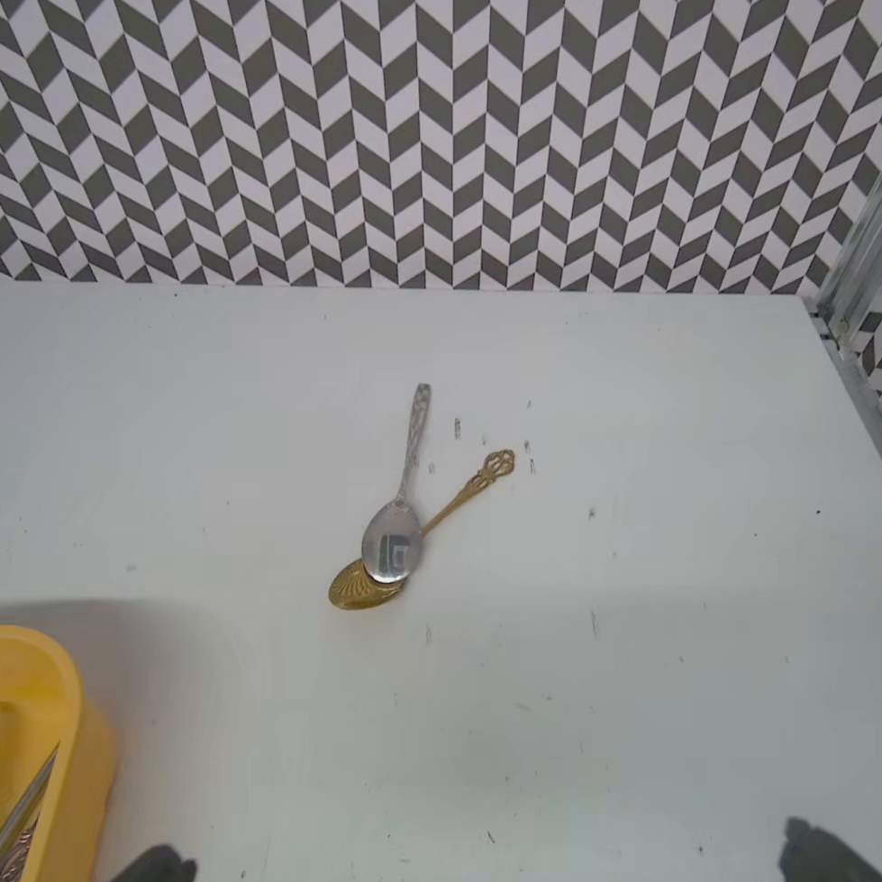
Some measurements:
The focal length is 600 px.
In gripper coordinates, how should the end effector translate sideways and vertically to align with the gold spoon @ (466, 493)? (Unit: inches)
0.5in right, 3.3in down
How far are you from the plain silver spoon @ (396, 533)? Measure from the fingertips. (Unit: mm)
296mm
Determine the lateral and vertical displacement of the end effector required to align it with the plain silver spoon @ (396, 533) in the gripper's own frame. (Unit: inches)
1.3in left, 3.7in down
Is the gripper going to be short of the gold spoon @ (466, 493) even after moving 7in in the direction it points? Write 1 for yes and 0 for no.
1
